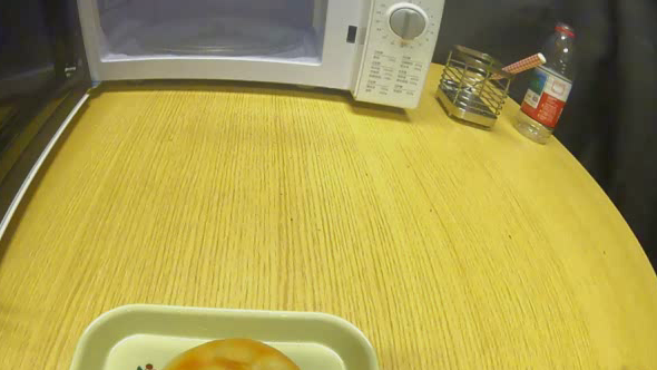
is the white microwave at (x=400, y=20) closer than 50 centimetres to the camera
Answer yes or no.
yes
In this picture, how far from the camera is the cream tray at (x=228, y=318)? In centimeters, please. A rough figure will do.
15
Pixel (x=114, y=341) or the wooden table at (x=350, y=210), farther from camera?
wooden table at (x=350, y=210)
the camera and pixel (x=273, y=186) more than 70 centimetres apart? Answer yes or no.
no
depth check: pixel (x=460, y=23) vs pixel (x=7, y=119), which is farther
pixel (x=460, y=23)
